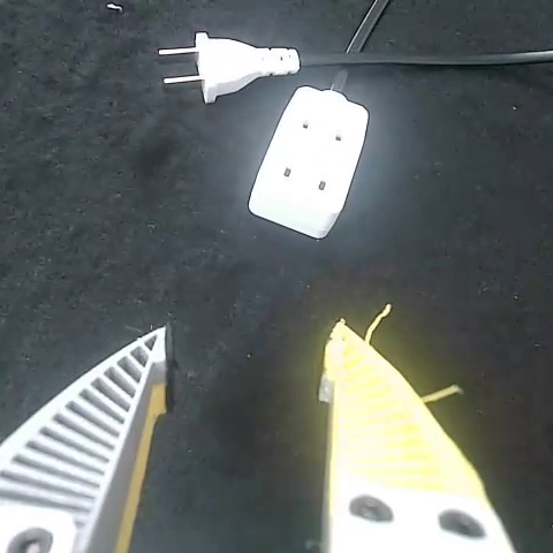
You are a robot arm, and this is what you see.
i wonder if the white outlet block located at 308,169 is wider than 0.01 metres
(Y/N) Y
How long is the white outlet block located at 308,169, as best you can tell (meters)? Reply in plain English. Best guess, 0.050 metres.
